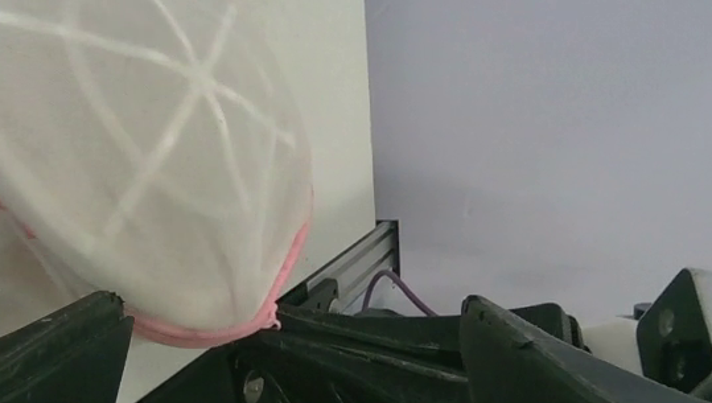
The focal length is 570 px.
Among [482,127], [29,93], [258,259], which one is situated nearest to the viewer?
[29,93]

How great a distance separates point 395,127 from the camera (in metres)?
0.758

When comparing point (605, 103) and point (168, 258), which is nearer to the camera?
point (168, 258)

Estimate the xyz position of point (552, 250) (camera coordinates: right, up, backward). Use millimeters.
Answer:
(241, -61, -723)

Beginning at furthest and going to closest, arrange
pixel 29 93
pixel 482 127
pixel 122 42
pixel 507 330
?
pixel 482 127 → pixel 122 42 → pixel 29 93 → pixel 507 330

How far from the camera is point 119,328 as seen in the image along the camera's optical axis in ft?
0.438

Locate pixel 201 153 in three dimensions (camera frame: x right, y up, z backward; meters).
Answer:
(-0.050, 0.015, -0.183)

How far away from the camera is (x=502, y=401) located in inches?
4.41

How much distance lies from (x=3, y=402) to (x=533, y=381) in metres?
0.086

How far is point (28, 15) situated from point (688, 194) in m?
0.678

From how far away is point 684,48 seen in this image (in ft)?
2.061

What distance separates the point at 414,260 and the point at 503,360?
68.6cm

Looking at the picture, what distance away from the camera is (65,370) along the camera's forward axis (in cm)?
10.4

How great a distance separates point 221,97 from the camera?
0.650 ft

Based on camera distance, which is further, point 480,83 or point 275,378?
point 480,83

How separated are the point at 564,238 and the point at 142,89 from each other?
63.3 centimetres

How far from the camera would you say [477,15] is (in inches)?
27.34

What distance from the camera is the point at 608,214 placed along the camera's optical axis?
69.0cm

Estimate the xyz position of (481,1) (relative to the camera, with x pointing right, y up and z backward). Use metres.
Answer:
(0.143, 0.230, -0.690)

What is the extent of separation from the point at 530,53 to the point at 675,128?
0.573 feet

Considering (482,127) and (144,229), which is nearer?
(144,229)

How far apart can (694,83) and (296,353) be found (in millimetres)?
595

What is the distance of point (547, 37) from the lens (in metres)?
0.672
